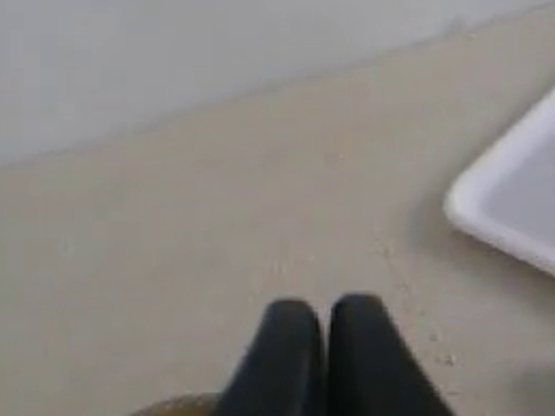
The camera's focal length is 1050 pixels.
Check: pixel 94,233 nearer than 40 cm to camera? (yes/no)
no

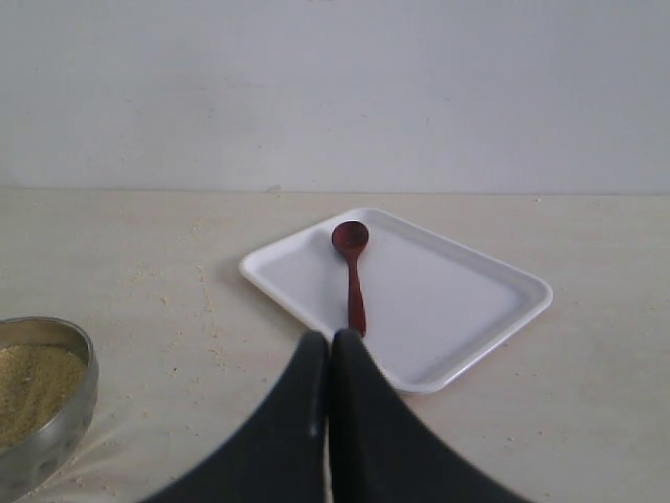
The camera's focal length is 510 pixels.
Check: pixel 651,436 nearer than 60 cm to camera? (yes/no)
yes

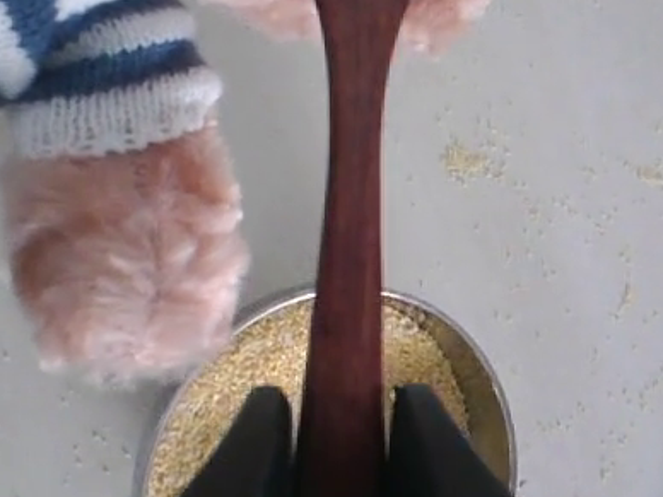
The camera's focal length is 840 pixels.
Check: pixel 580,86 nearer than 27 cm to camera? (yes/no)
no

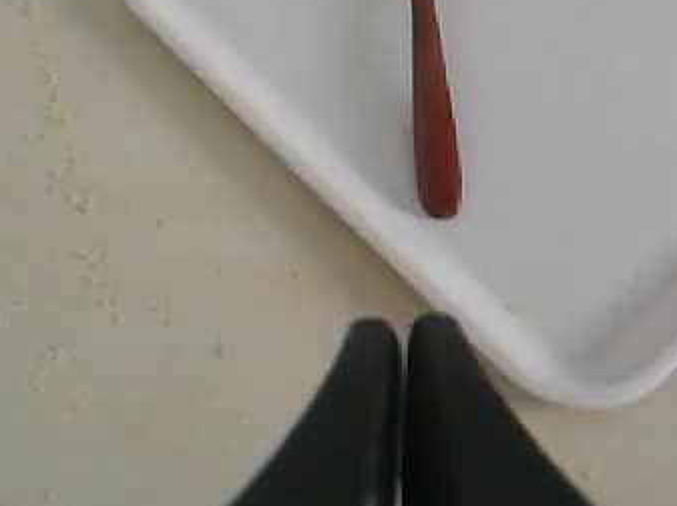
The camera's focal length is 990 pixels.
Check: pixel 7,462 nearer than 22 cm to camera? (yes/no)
no

